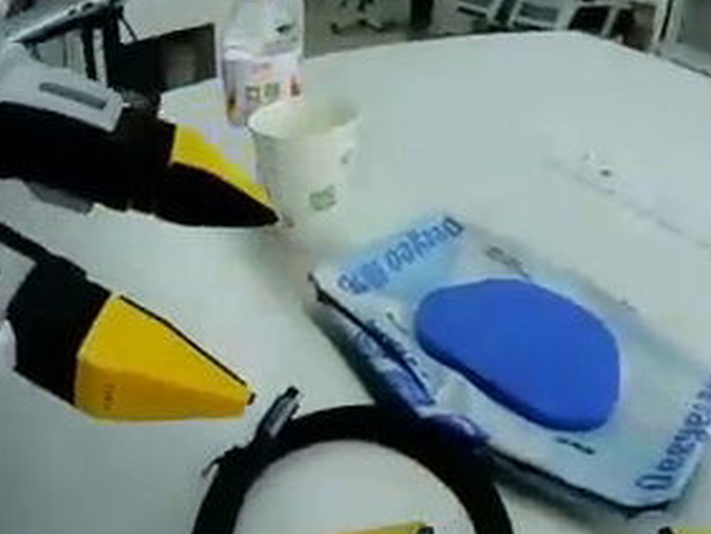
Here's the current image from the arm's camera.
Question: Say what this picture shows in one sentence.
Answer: A robot gripper with yellow and black fingers is over a white table holding a paper cup, a blue packet of wipes and a black ring-shaped object.

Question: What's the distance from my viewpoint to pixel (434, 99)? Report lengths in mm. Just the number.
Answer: 595

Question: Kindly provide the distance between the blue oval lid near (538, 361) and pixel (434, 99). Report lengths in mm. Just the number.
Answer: 431

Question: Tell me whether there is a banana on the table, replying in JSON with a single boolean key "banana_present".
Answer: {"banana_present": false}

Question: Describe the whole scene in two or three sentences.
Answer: Two yellow-tipped black gripper fingers reach in from the left over a white table. On the table are a pale paper cup, a light blue packet of wipes with a darker blue oval lid, and a black ring-shaped object near the bottom edge. A clear container with a printed label stands behind the cup, and parts of a room are visible in the background.

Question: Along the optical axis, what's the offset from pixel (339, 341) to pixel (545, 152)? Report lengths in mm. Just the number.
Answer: 187

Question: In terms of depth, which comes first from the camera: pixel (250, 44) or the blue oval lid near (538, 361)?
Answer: blue oval lid near (538, 361)

